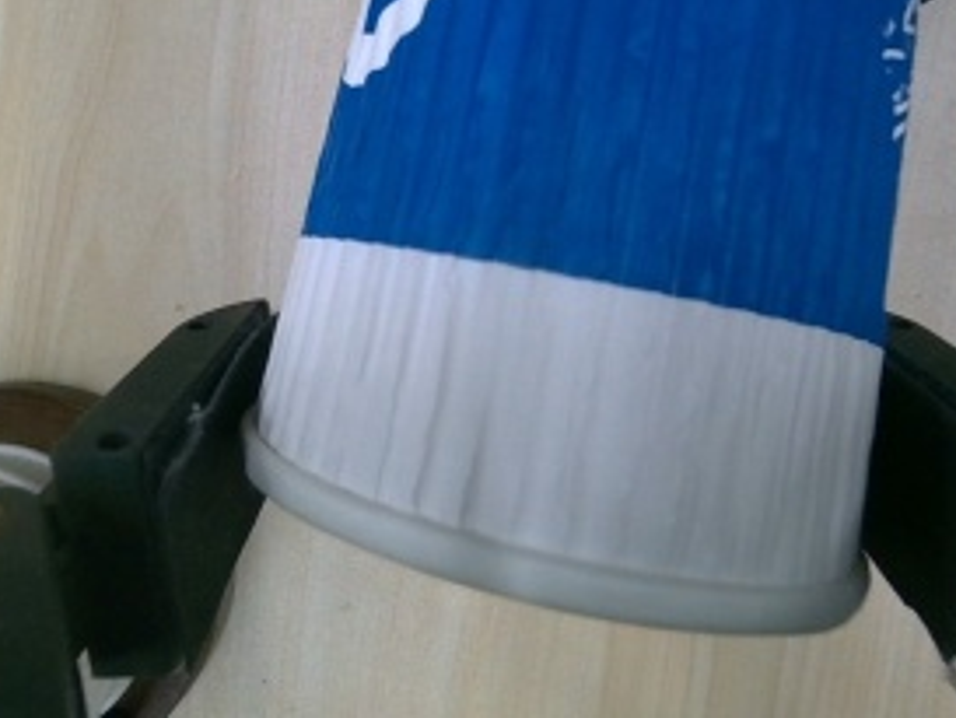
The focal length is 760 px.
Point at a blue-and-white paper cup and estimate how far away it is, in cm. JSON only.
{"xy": [572, 394], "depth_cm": 5.9}
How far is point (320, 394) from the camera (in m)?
0.067
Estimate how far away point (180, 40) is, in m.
0.203
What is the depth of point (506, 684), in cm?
20.5
